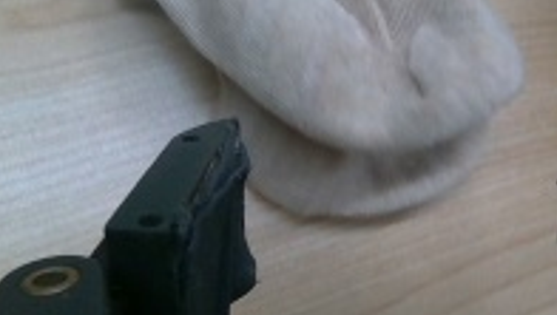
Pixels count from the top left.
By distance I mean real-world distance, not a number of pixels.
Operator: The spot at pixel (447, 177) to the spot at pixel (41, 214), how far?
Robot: 3.8in
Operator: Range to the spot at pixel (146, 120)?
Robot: 6.2in
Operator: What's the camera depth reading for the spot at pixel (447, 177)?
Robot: 5.8in
